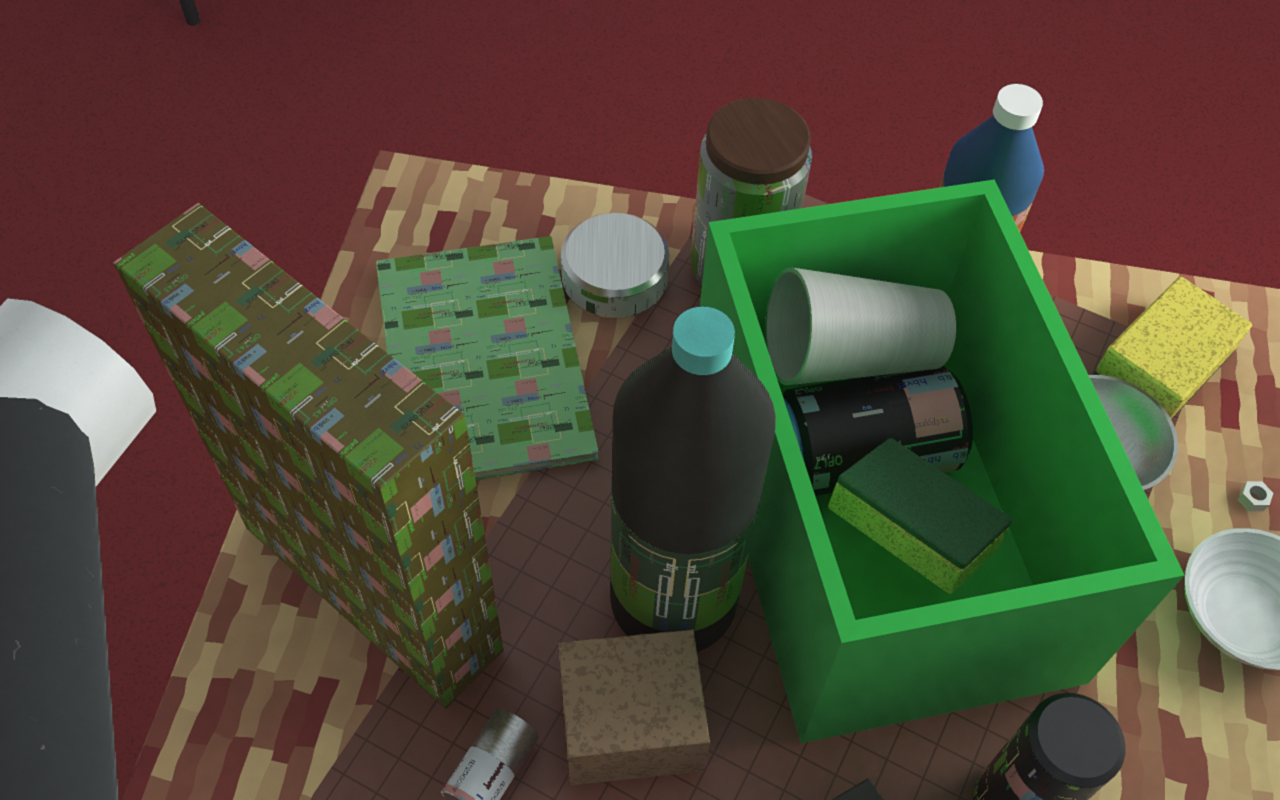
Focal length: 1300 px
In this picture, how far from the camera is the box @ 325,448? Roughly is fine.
61cm.
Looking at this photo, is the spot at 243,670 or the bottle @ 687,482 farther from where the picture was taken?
The spot at 243,670.
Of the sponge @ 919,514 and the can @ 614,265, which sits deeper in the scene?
The can.
